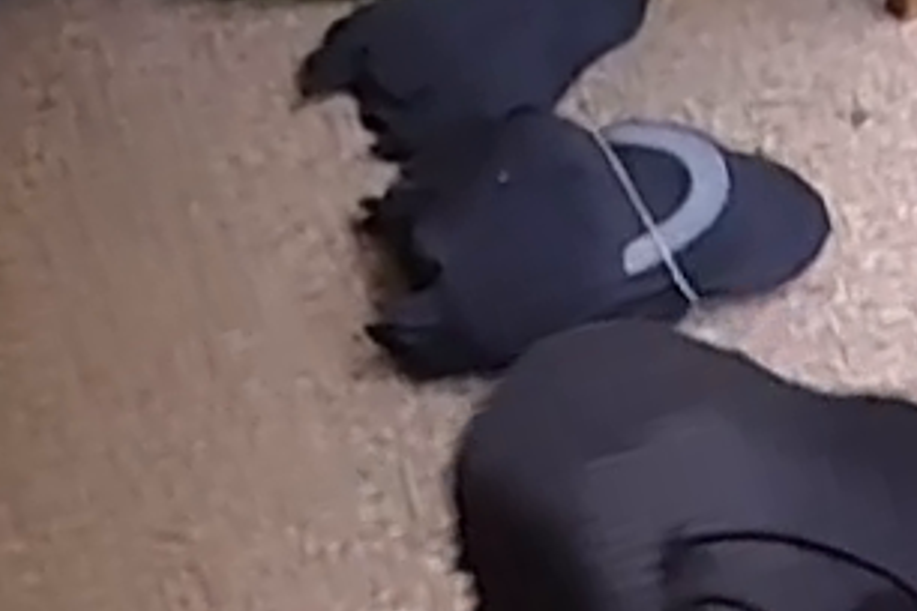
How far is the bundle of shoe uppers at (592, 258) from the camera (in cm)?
126.0
